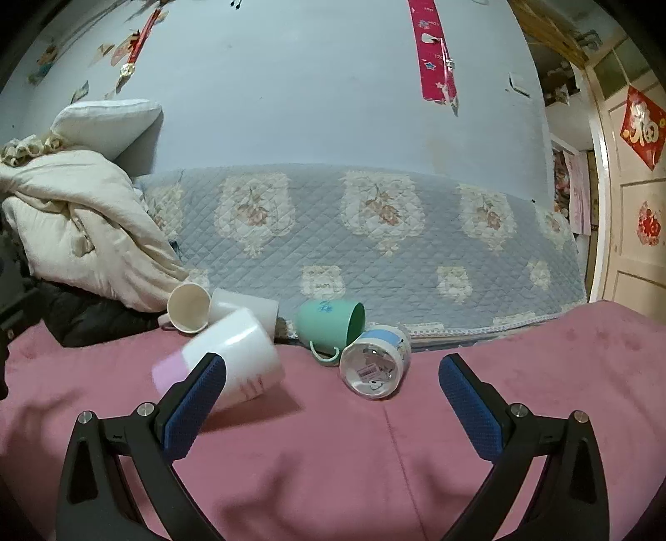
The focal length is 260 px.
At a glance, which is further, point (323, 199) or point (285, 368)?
point (323, 199)

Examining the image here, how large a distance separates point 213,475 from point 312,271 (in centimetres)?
42.7

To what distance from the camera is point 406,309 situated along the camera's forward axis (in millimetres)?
505

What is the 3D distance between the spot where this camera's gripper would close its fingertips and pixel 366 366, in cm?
19.8

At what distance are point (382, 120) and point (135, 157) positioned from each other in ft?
2.61

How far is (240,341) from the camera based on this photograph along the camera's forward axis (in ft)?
0.63

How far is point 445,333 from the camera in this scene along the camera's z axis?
46.4cm

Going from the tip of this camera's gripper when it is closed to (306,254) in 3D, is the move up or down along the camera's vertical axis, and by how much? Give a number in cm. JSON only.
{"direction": "up", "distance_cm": 9.3}

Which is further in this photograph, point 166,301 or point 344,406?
point 166,301

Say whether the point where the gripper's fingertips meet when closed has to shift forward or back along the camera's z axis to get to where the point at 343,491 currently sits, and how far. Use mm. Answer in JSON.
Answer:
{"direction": "forward", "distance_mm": 23}

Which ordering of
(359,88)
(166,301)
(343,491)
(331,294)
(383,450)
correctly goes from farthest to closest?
(359,88) > (331,294) > (166,301) > (383,450) > (343,491)

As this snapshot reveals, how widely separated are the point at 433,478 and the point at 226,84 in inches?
38.20

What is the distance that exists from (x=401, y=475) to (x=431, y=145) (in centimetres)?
74.1

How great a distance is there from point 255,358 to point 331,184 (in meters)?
0.46

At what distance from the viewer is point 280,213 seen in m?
0.55

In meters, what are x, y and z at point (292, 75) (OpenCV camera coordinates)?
(-0.118, -0.604, 0.568)

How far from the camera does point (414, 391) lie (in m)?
0.30

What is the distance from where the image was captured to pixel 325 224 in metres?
0.54

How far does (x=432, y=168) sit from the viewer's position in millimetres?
624

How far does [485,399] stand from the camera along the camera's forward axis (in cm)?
7.1

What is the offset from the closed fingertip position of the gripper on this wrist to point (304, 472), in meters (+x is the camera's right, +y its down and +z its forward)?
(-0.025, 0.122, 0.038)

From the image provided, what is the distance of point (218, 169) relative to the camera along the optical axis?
0.56 meters

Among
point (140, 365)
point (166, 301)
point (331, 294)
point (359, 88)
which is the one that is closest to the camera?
point (140, 365)

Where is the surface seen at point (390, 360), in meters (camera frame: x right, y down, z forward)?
(0.070, 0.096, 0.297)

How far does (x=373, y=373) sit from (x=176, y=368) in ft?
0.74

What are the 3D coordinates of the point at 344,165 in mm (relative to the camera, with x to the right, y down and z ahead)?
(27, -272, 562)
